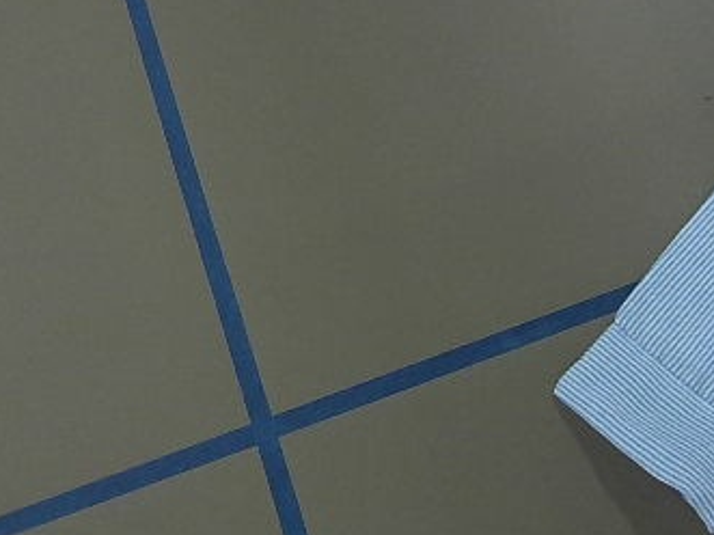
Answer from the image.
Comparing the spot at pixel (160,490) with the spot at pixel (93,20), the object at greater depth is the spot at pixel (93,20).
The spot at pixel (557,139) sits 49.1 cm from the camera.
In camera coordinates, the spot at pixel (426,102) has a depth of 50.4 cm.
The spot at pixel (378,171) has a depth from the camera of 49.7 cm.
The depth of the spot at pixel (561,257) is 47.5 cm.
The depth of the spot at pixel (551,42) is 50.5 cm.
